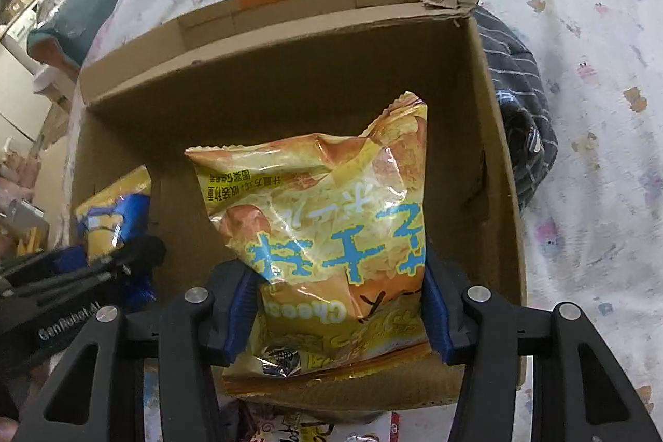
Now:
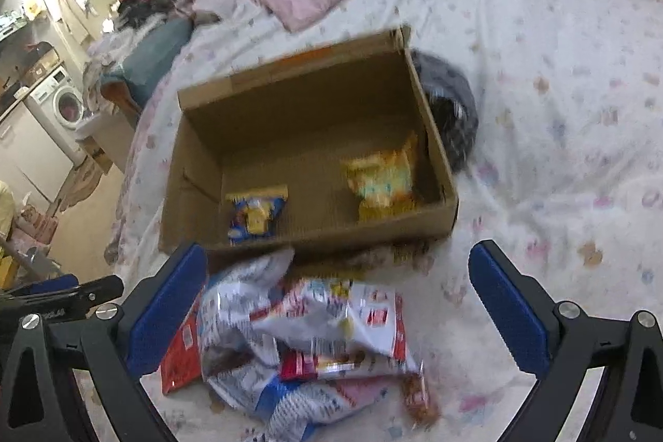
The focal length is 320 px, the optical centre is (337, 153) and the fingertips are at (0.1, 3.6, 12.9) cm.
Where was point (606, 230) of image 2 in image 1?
out of view
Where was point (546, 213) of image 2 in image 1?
[613, 322]
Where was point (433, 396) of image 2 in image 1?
out of view
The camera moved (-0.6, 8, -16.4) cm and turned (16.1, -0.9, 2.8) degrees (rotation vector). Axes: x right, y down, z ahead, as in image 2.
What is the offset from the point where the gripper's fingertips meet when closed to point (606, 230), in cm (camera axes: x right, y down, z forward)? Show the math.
In image 1: out of view, so can't triangulate
Depth ~ 19.5 cm
Right of the camera ~ 23.0 cm
Down from the camera ~ 6.6 cm
Offset = (right, down, depth) - fingertips = (23.0, 6.6, 19.5) - (0.1, 3.6, 12.9) = (22.9, 3.0, 6.6) cm
Between the fingers? no
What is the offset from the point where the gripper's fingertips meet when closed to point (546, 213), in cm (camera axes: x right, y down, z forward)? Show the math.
In image 1: (613, 322)
Lens distortion: too large to triangulate
Depth ~ 25.7 cm
Right of the camera ~ 20.1 cm
Down from the camera ~ 5.8 cm
Offset = (right, down, depth) - fingertips = (20.1, 5.8, 25.7) - (0.1, 3.6, 12.9) = (20.0, 2.2, 12.8) cm
Between the fingers? no
